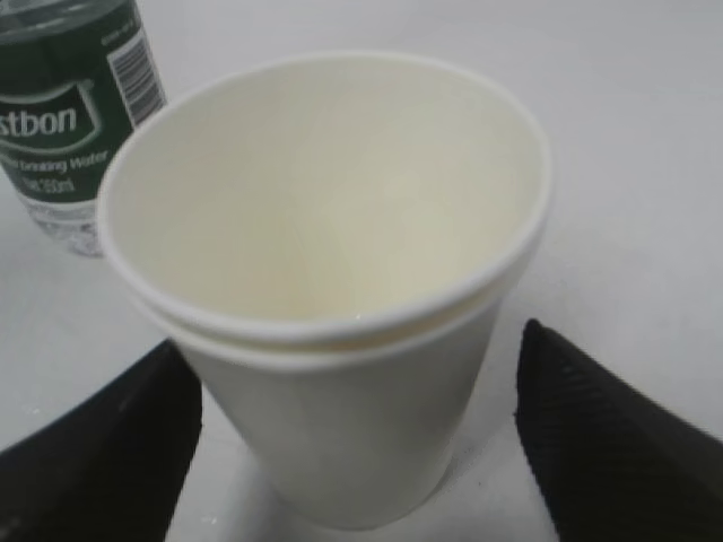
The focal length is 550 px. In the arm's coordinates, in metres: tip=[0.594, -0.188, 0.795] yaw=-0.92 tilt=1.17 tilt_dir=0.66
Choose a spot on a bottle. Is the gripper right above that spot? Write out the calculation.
Bottle: pixel (73, 113)
Spot straight below the gripper: (358, 438)
Offset right in the image ~ -0.083 m
Offset up in the image ~ 0.081 m
Image right, in the arm's axes = (cos(yaw), sin(yaw)) = (cos(-0.92), sin(-0.92)) = (0.606, -0.796)
Image up, in the arm's axes = (-sin(yaw), cos(yaw)) = (0.796, 0.606)
Move = offset right * image right + offset up * image up = -0.083 * (0.606, -0.796) + 0.081 * (0.796, 0.606) = (0.014, 0.115) m
Target = tip + move = (0.594, -0.188) + (0.014, 0.115) = (0.608, -0.073) m
Distance to move = sqrt(0.014**2 + 0.115**2) = 0.116 m
Lined up (within 0.02 m)? 0.116 >= 0.02, so no
